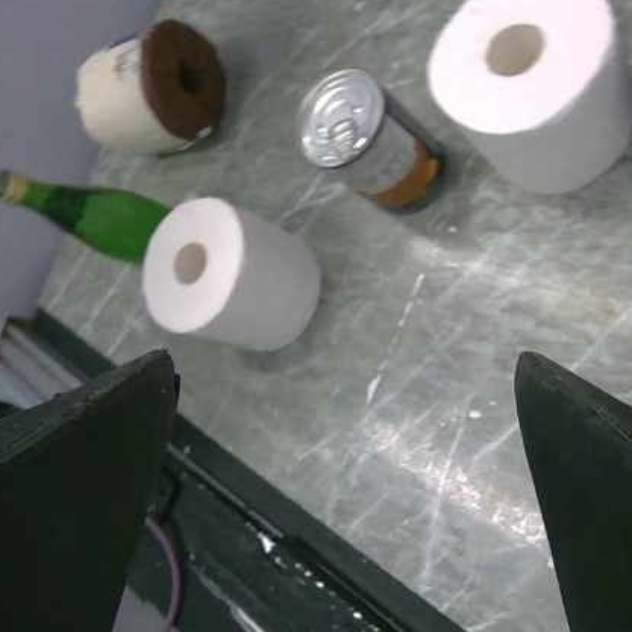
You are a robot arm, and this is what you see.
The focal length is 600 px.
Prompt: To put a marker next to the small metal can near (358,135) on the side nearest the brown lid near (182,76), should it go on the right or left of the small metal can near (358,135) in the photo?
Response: Left

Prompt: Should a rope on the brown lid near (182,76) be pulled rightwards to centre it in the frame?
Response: Yes

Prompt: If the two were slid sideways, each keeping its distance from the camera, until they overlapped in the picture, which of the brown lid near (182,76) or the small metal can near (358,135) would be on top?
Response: The small metal can

